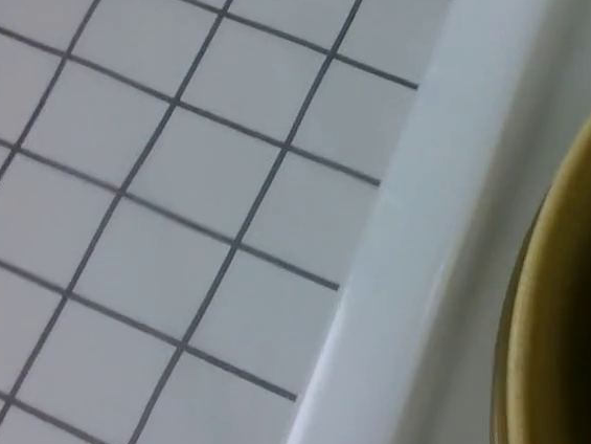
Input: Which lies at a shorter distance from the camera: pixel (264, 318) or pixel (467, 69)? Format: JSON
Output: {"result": "pixel (467, 69)"}
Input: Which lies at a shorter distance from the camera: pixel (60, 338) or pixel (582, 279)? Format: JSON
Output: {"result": "pixel (582, 279)"}
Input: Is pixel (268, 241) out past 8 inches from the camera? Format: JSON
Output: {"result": true}
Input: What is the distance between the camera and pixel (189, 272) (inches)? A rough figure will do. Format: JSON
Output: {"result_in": 13}
